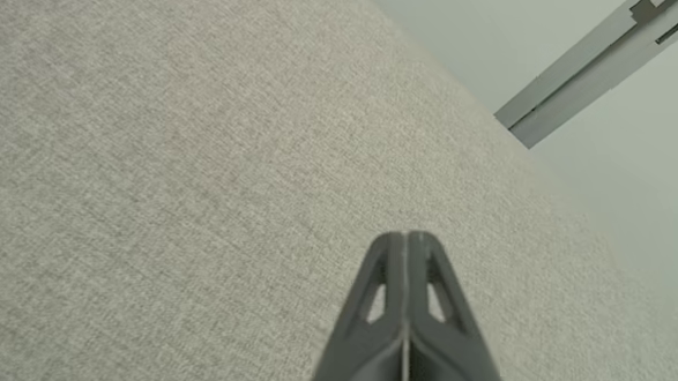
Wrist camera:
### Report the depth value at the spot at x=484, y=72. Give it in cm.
About 72.3 cm.

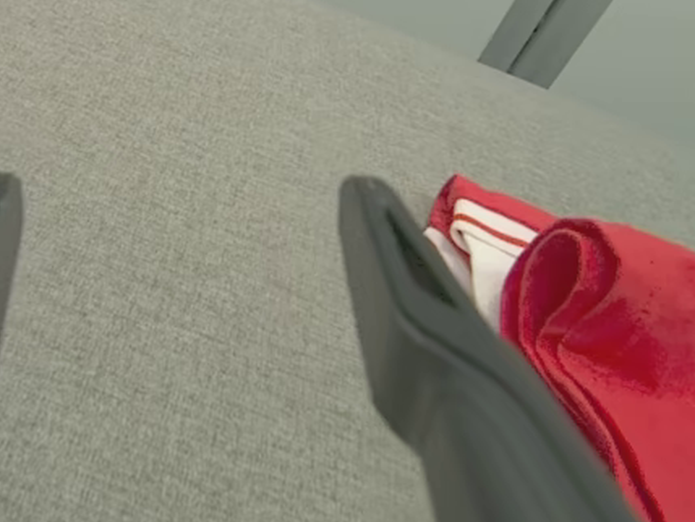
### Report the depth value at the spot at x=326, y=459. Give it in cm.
About 21.9 cm.

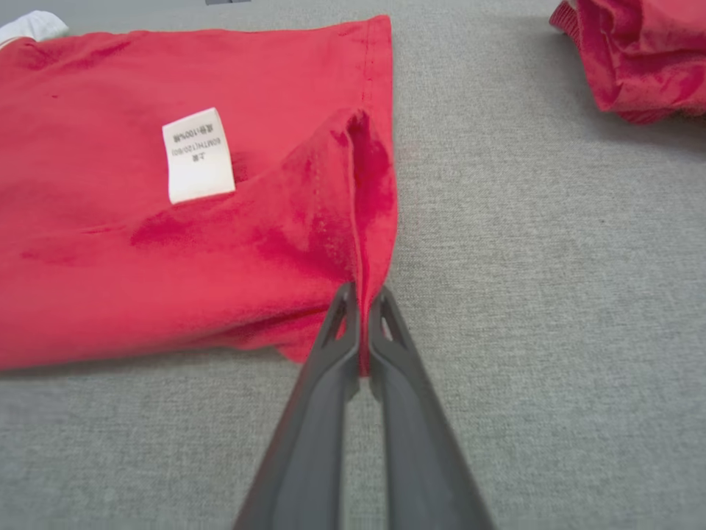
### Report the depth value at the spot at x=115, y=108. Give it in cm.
About 21.1 cm.

